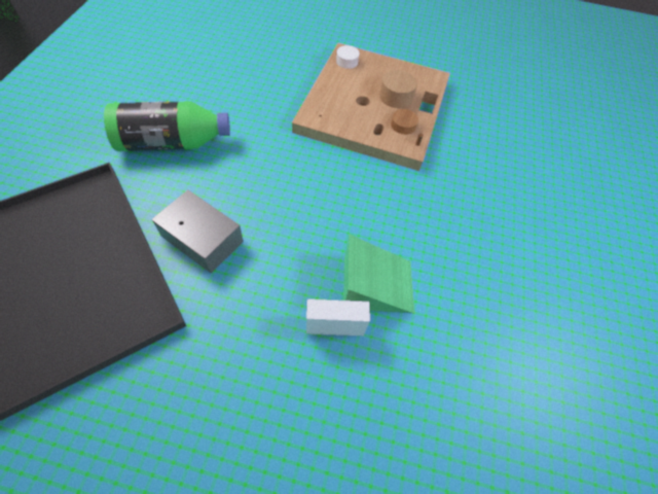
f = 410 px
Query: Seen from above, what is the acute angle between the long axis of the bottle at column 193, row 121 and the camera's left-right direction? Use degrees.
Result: 6
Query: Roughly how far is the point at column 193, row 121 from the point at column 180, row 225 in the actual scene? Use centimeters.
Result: 15
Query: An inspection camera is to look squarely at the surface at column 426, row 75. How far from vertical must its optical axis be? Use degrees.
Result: 0
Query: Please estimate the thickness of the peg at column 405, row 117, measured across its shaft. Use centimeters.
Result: 4
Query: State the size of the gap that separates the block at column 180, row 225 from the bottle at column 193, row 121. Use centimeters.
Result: 8
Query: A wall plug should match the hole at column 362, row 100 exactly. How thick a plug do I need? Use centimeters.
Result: 2
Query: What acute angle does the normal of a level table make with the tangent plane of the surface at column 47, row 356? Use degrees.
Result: 90
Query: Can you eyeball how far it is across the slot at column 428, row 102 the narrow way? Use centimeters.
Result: 2
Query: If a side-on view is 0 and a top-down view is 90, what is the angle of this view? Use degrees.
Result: 59
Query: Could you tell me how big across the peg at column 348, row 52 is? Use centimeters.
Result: 3
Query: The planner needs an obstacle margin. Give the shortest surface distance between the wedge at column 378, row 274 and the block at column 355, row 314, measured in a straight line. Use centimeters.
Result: 1
